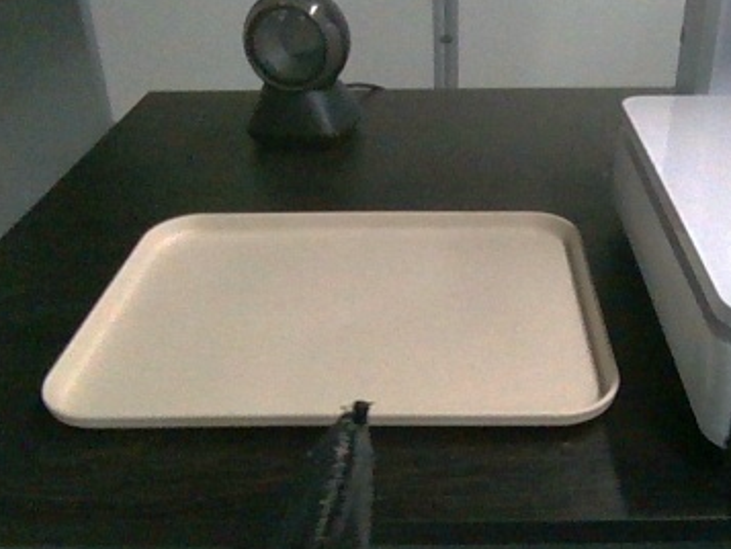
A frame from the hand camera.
Query: Who is nearer to the camera, the point at 44,209 or the point at 203,377?
Result: the point at 203,377
Query: Is the point at 594,535 located more distant from the camera compared to the point at 310,160? Return a boolean.
Result: false
Query: Check whether the distance from the camera to the point at 302,50 exceeds 2000 mm. Return a boolean.
Result: false
